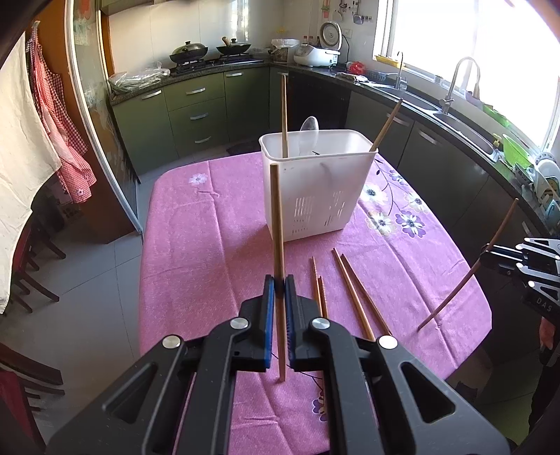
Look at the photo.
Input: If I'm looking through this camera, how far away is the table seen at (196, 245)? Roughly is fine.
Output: Approximately 33 cm.
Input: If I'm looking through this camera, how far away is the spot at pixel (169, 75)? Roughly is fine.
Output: Approximately 120 cm.
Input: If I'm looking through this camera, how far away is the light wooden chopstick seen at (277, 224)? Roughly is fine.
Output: Approximately 12 cm.
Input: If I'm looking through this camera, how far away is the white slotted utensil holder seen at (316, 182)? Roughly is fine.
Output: Approximately 25 cm.
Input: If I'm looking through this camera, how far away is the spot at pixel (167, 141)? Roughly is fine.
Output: Approximately 146 cm.
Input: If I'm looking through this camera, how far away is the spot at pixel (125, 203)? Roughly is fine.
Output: Approximately 103 cm.
